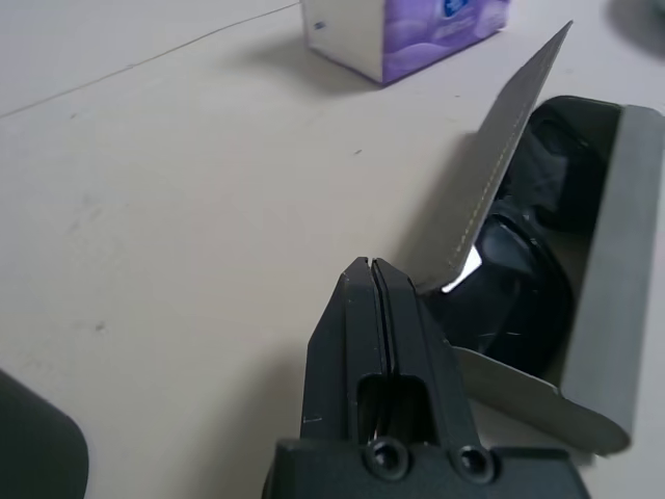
I'd like the distance from the camera to pixel [556, 307]. Answer in centimeters.
Answer:
About 14.5 cm.
Distance of pixel [286, 120] from camera < 18 cm?
Answer:
No.
Find the distance between pixel [579, 239] and the camera. Answer in centimeters.
Answer:
About 17.5 cm.
What distance separates pixel [579, 239] from pixel [21, 178] (centimeters)?
Answer:
About 30.8 cm.
camera distance: pixel [491, 93] less than pixel [622, 461]?
Answer:
No.
